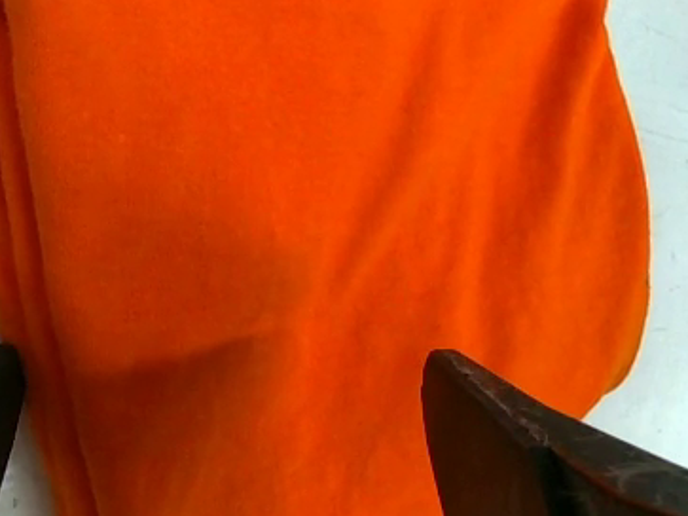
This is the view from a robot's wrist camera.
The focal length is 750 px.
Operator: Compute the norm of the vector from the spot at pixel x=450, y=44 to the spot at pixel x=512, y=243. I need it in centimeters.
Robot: Around 6.3 centimeters, point to point.
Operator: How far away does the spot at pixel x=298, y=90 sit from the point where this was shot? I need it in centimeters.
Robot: Looks like 16.5 centimeters.
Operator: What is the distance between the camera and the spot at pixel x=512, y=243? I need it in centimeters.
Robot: Approximately 23.0 centimeters.
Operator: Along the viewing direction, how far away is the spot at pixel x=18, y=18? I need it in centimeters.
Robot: I'd say 11.6 centimeters.
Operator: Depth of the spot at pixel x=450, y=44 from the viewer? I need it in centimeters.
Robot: The spot at pixel x=450, y=44 sits about 20.1 centimeters away.
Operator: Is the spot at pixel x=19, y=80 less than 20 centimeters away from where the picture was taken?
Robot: yes
